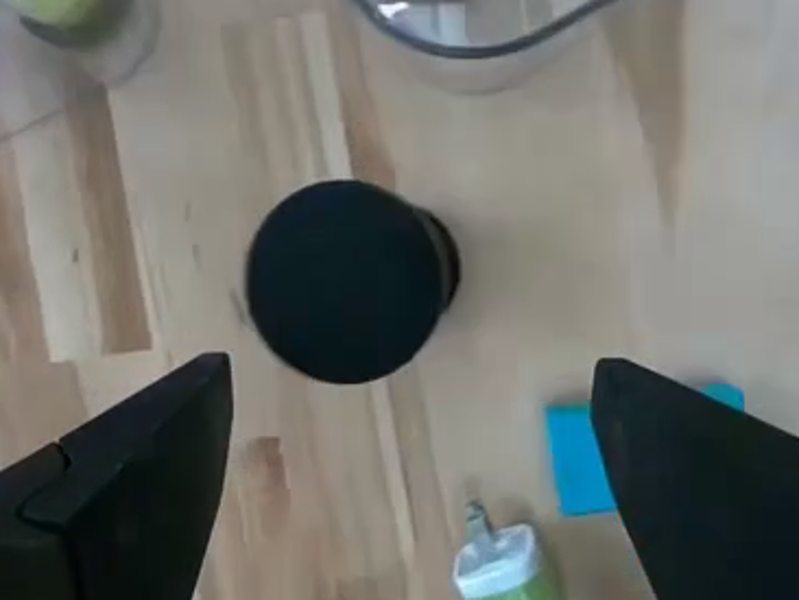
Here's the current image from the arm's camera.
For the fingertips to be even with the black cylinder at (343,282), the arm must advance 51 mm.
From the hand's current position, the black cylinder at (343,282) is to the left.
